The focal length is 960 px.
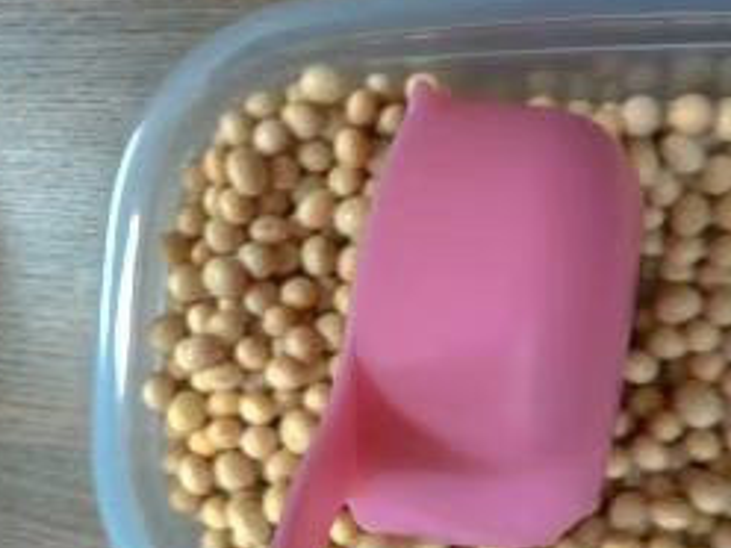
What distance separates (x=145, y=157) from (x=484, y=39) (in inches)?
2.33

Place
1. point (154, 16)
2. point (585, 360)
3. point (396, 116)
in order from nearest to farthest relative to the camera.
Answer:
point (585, 360) → point (396, 116) → point (154, 16)

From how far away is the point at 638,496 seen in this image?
0.562ft

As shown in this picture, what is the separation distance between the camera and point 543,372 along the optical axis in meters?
0.14

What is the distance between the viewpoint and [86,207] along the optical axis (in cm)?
25.1

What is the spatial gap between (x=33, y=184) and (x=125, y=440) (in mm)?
118

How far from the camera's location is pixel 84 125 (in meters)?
0.25

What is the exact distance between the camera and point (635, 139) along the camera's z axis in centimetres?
17.0

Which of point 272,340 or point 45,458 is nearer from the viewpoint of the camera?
point 272,340

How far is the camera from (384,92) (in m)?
0.17

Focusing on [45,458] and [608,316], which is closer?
[608,316]

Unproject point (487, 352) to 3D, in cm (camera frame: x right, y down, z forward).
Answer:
(1.6, 1.1, 13.5)

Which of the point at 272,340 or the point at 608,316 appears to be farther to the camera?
the point at 272,340

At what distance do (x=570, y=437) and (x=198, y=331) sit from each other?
0.07 meters

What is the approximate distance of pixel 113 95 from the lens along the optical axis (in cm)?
24.9

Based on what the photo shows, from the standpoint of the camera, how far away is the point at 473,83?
16.7 cm

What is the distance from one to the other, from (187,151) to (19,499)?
0.14 metres

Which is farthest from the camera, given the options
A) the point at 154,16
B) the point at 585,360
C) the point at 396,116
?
the point at 154,16

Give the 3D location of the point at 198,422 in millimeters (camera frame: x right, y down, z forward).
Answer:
(-30, 26, 167)

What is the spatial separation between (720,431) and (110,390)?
10.6cm

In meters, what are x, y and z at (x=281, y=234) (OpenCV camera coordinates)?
(-0.015, -0.007, 0.166)

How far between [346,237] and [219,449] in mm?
43

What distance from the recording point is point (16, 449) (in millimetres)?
255
